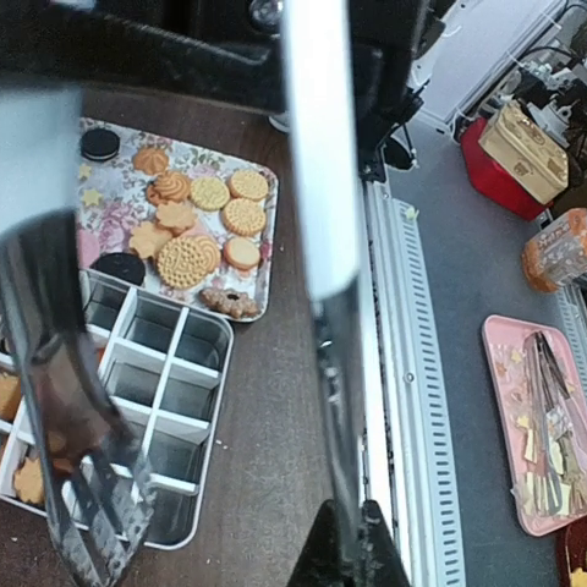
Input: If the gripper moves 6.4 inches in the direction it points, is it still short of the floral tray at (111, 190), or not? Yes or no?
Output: yes
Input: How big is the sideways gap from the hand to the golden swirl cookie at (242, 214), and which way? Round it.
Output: 5 inches left
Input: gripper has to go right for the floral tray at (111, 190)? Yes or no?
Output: no
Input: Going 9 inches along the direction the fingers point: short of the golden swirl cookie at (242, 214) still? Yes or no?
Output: yes
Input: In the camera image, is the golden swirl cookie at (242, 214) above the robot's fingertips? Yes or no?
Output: yes
